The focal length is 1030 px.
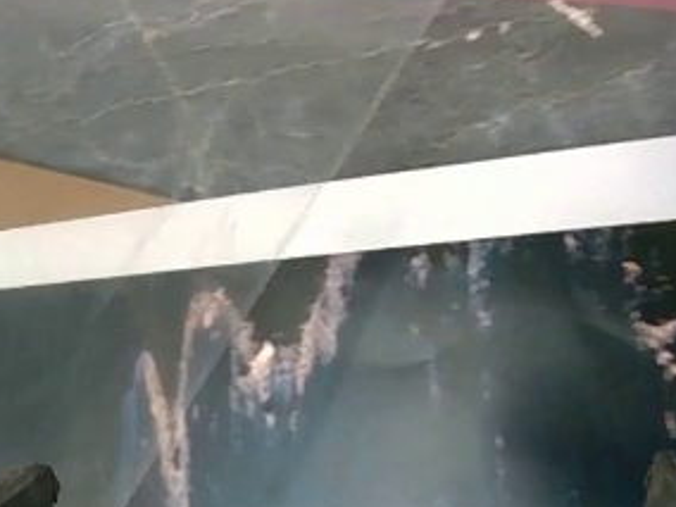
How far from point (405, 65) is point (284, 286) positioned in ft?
0.19

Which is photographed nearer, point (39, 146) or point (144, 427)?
point (144, 427)

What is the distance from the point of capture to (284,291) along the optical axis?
0.801 ft

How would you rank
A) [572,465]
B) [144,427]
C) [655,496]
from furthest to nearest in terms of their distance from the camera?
[144,427] > [572,465] > [655,496]

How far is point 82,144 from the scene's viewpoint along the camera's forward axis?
0.927ft

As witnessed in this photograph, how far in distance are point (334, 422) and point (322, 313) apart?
2.5 centimetres

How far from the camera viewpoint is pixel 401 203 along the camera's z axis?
23.3 centimetres

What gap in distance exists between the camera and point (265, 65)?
0.26 m

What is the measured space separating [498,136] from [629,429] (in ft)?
0.23

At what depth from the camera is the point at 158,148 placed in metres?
0.27

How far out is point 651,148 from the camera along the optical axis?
0.692 feet

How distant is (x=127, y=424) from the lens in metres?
0.26

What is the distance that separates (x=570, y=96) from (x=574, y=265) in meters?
0.04

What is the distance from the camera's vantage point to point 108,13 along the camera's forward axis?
28.3 centimetres

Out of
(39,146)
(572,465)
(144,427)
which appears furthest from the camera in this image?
(39,146)

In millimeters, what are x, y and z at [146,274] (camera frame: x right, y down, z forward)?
(-48, 6, 263)

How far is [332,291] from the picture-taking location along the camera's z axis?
23.8 centimetres

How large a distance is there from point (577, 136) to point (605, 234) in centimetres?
2.3

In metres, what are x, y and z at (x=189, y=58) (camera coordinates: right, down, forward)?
(-0.037, -0.049, 0.269)

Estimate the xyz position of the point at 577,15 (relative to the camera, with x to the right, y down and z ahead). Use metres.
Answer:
(0.051, -0.050, 0.225)
